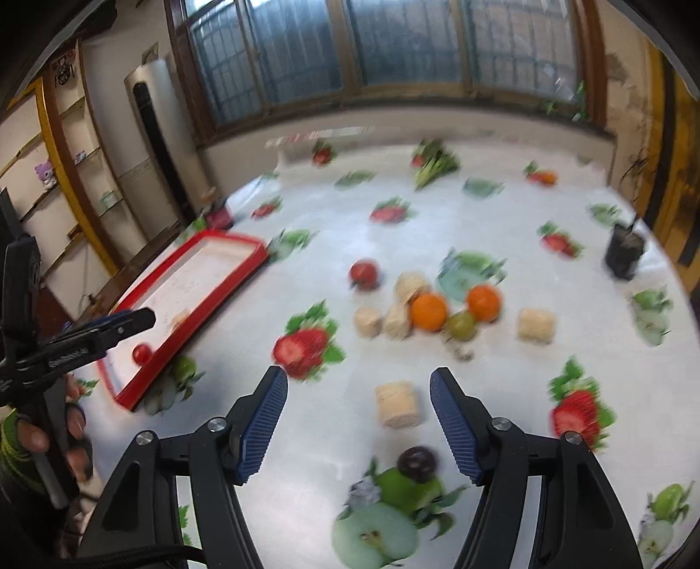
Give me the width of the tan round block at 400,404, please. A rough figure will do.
31 millimetres.
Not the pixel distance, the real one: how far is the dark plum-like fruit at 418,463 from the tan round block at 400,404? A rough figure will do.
44 millimetres.
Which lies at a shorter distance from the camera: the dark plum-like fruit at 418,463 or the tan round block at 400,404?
The dark plum-like fruit.
